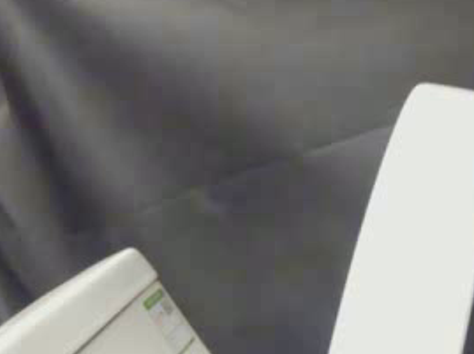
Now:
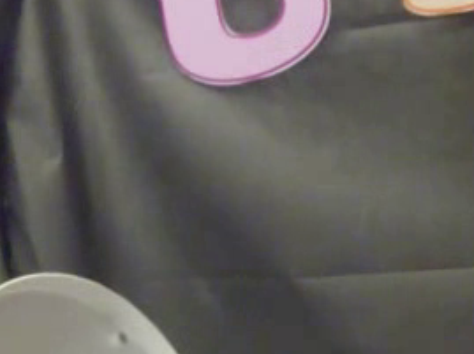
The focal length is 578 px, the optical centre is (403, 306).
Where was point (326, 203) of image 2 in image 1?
[316, 66]
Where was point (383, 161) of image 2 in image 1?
[366, 7]
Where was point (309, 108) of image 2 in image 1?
out of view
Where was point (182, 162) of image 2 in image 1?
[142, 70]
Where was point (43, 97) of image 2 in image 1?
out of view
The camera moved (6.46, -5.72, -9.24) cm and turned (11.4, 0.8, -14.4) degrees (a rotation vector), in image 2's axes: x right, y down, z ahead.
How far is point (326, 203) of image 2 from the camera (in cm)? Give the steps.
Match in image 1: (316, 66)
Lens distortion: too large to triangulate
Depth ~ 82.2 cm
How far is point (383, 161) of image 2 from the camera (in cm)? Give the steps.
Match in image 1: (366, 7)
Lens distortion: too large to triangulate
Depth ~ 79.3 cm
